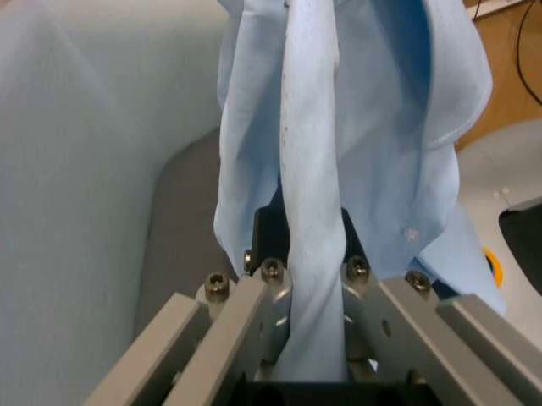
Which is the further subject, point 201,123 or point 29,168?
point 201,123

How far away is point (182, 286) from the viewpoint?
0.600m

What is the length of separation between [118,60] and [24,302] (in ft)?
1.286

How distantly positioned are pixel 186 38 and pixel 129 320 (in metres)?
0.476

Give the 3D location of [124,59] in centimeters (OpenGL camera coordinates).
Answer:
(-31.3, 23.7, -58.9)

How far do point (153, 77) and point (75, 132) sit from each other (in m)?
0.183

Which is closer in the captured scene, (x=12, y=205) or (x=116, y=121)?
(x=12, y=205)

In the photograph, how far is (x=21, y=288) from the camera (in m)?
0.407

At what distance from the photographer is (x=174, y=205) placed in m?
0.698

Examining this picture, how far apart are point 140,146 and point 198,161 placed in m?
0.149

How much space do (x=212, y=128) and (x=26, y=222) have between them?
0.415 meters

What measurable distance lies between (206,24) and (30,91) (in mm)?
335

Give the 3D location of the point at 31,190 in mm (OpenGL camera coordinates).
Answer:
(-392, 18, -448)

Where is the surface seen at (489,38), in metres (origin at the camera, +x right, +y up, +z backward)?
(0.886, 0.505, -1.092)

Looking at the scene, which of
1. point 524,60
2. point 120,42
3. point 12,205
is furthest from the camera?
point 524,60

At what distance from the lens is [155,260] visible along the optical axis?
657 millimetres

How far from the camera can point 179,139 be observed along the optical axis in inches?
28.70

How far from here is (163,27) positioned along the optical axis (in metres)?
0.569

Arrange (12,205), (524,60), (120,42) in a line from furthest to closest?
(524,60) > (120,42) > (12,205)

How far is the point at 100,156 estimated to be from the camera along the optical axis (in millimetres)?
590

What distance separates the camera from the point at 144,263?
66.6cm

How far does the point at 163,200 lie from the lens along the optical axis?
714 millimetres
